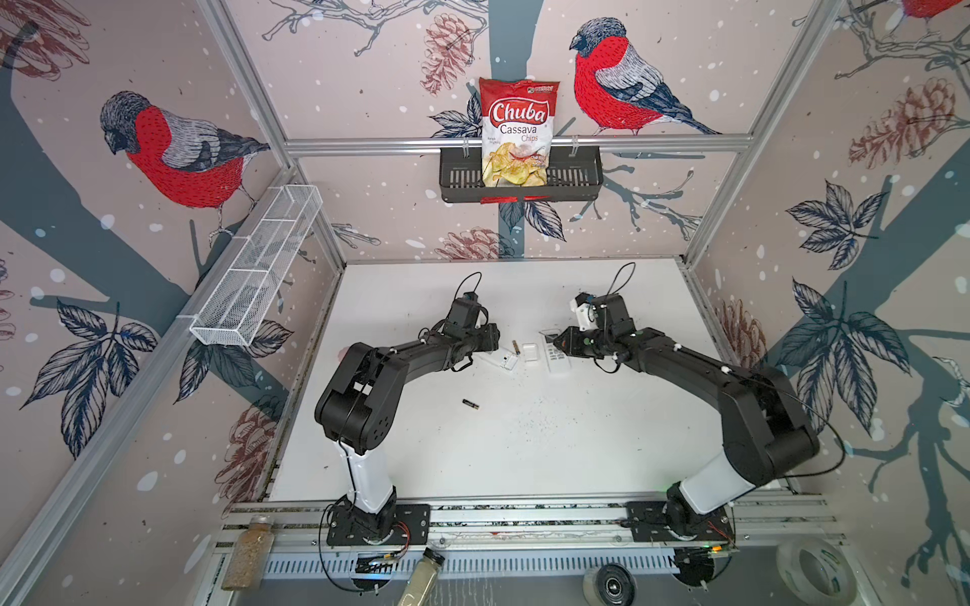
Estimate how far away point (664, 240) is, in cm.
122.3
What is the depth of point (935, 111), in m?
0.553
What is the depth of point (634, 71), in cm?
85.5
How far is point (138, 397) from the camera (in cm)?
54.5
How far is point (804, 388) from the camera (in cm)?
81.5
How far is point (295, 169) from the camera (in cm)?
98.3
